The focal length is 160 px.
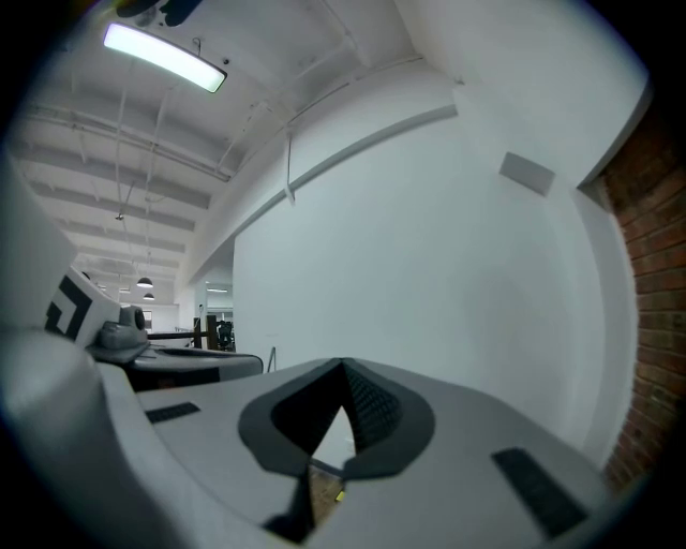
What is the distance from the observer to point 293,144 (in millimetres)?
1227

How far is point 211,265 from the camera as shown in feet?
7.370

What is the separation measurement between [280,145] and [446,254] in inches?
75.51

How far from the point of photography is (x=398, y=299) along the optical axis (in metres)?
0.680

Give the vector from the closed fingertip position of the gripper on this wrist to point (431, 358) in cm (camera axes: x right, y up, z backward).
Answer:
(35.9, -27.6, -46.6)

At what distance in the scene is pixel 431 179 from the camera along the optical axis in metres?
0.656

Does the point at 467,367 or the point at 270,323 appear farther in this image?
the point at 270,323

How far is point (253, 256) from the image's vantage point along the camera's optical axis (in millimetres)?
1352

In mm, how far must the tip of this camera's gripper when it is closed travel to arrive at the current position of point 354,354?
721

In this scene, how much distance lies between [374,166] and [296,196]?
0.630 metres

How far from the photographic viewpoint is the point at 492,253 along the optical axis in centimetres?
50.3

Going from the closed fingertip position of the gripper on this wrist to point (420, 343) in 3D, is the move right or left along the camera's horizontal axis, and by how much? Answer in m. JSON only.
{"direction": "right", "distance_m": 0.320}

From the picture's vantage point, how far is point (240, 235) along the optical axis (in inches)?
62.39

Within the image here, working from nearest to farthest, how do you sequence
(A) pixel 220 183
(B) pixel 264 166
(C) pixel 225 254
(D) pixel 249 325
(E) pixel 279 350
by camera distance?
1. (E) pixel 279 350
2. (D) pixel 249 325
3. (B) pixel 264 166
4. (C) pixel 225 254
5. (A) pixel 220 183

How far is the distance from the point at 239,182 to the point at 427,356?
2671 mm

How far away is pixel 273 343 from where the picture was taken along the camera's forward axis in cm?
107.3

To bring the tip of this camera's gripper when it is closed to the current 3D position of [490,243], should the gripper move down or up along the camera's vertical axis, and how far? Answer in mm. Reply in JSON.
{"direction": "up", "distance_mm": 187}

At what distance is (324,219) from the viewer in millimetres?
959

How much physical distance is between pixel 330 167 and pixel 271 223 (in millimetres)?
658

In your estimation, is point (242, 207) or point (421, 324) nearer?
point (421, 324)

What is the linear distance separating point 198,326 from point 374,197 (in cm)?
373.6

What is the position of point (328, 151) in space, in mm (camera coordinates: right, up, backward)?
(-111, 871, -952)

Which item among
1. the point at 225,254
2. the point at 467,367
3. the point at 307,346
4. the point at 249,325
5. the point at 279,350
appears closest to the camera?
the point at 467,367

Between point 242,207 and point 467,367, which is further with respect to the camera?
point 242,207

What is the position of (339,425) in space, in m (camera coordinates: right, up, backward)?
(-0.030, -0.837, -0.730)

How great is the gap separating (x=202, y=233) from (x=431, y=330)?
3879 millimetres

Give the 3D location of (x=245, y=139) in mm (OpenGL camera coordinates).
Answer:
(-1389, 1941, -1658)
